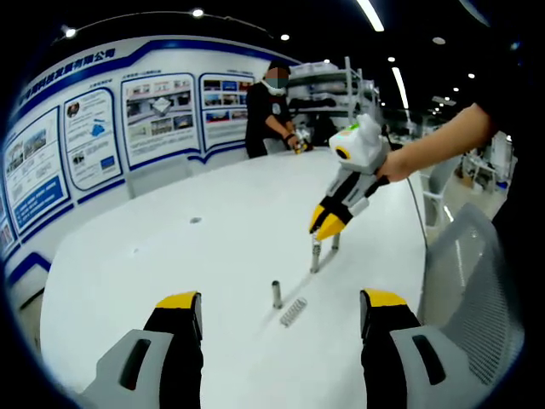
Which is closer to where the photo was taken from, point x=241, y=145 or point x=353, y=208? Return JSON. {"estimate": "point x=353, y=208"}
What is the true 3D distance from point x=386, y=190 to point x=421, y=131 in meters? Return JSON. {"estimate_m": 4.74}
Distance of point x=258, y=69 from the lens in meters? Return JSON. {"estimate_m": 2.31}
